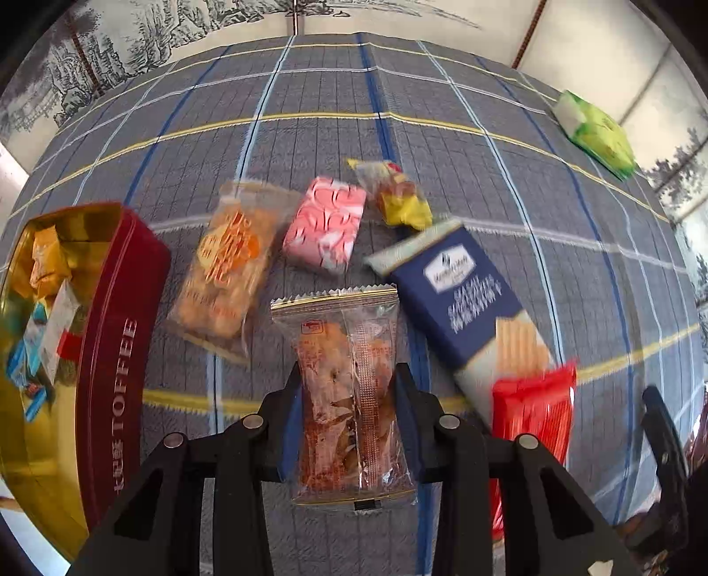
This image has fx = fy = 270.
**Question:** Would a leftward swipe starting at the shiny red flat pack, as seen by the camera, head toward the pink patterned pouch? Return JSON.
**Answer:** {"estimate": "yes"}

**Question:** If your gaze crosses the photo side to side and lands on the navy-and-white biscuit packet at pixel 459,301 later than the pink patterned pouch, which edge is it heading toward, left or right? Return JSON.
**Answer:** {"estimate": "right"}

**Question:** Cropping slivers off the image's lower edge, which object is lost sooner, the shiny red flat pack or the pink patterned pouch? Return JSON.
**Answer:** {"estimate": "the shiny red flat pack"}

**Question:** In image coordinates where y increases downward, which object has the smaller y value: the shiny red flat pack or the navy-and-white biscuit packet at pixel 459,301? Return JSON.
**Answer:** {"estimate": "the navy-and-white biscuit packet"}

